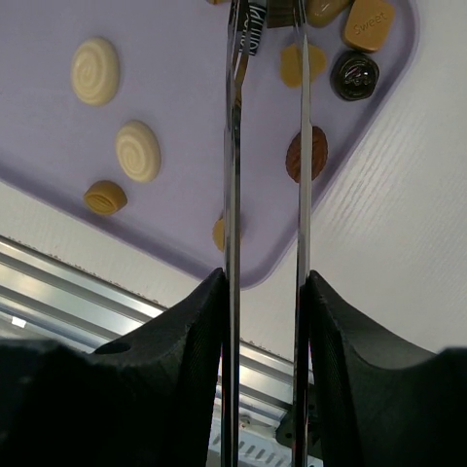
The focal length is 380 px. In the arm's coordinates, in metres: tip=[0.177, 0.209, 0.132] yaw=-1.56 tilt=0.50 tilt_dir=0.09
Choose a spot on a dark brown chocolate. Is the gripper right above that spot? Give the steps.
Dark brown chocolate: at (354, 75)
Where the gripper would land: (276, 197)
Offset right in the picture ≈ 0.044 m
Offset up in the picture ≈ 0.077 m
Picture right, in the arm's axes = (cos(yaw), sin(yaw)) = (cos(-1.56), sin(-1.56)) = (0.011, -1.000)
Picture up, in the arm's axes = (-sin(yaw), cos(yaw)) = (1.000, 0.011)
Move = offset right * picture right + offset up * picture up = 0.044 * (0.011, -1.000) + 0.077 * (1.000, 0.011) = (0.077, -0.043) m
New position = tip + move = (0.177, 0.209) + (0.077, -0.043) = (0.254, 0.166) m
Length of the move = sqrt(0.077^2 + (-0.043)^2) = 0.088 m
Lined up (within 0.02 m)? 0.088 >= 0.02, so no
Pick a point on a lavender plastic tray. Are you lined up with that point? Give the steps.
Lavender plastic tray: at (28, 133)
Where the gripper would land: (276, 197)
Offset right in the picture ≈ -0.162 m
Offset up in the picture ≈ 0.041 m
Picture right, in the arm's axes = (cos(yaw), sin(yaw)) = (cos(-1.56), sin(-1.56)) = (0.011, -1.000)
Picture up, in the arm's axes = (-sin(yaw), cos(yaw)) = (1.000, 0.011)
Move = offset right * picture right + offset up * picture up = -0.162 * (0.011, -1.000) + 0.041 * (1.000, 0.011) = (0.039, 0.162) m
New position = tip + move = (0.177, 0.209) + (0.039, 0.162) = (0.216, 0.371) m
Length of the move = sqrt(0.039^2 + 0.162^2) = 0.167 m
Lined up (within 0.02 m)? 0.167 >= 0.02, so no
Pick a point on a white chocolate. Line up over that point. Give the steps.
White chocolate: at (94, 72)
Where the gripper would land: (276, 197)
Offset right in the picture ≈ -0.105 m
Offset up in the picture ≈ 0.077 m
Picture right, in the arm's axes = (cos(yaw), sin(yaw)) = (cos(-1.56), sin(-1.56)) = (0.011, -1.000)
Picture up, in the arm's axes = (-sin(yaw), cos(yaw)) = (1.000, 0.011)
Move = offset right * picture right + offset up * picture up = -0.105 * (0.011, -1.000) + 0.077 * (1.000, 0.011) = (0.076, 0.106) m
New position = tip + move = (0.177, 0.209) + (0.076, 0.106) = (0.253, 0.315) m
Length of the move = sqrt(0.076^2 + 0.106^2) = 0.130 m
Lined up already (within 0.02 m)? 0.130 >= 0.02, so no
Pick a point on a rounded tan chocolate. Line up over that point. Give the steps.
Rounded tan chocolate: at (320, 141)
Where the gripper would land: (276, 197)
Offset right in the picture ≈ 0.026 m
Offset up in the picture ≈ 0.040 m
Picture right, in the arm's axes = (cos(yaw), sin(yaw)) = (cos(-1.56), sin(-1.56)) = (0.011, -1.000)
Picture up, in the arm's axes = (-sin(yaw), cos(yaw)) = (1.000, 0.011)
Move = offset right * picture right + offset up * picture up = 0.026 * (0.011, -1.000) + 0.040 * (1.000, 0.011) = (0.040, -0.026) m
New position = tip + move = (0.177, 0.209) + (0.040, -0.026) = (0.217, 0.183) m
Length of the move = sqrt(0.040^2 + (-0.026)^2) = 0.048 m
Lined up already (within 0.02 m)? 0.048 >= 0.02, so no
